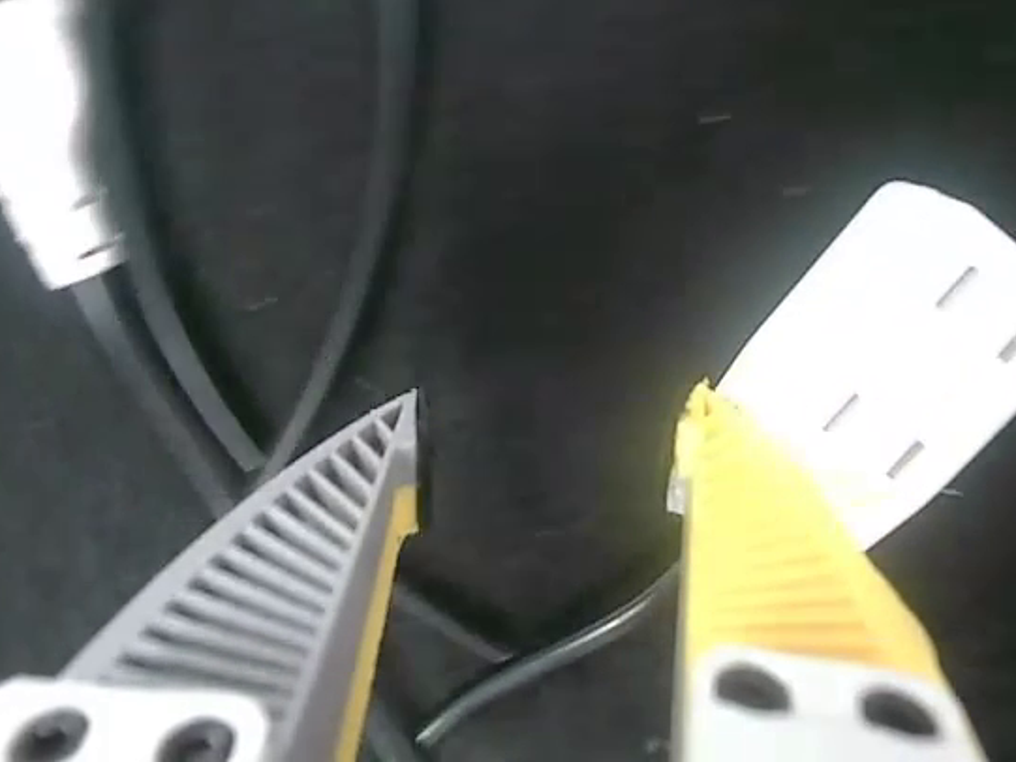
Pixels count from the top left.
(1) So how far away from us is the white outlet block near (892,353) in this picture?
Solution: The white outlet block near (892,353) sits about 12.8 centimetres away.
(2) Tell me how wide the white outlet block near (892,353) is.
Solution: About 4.2 centimetres.
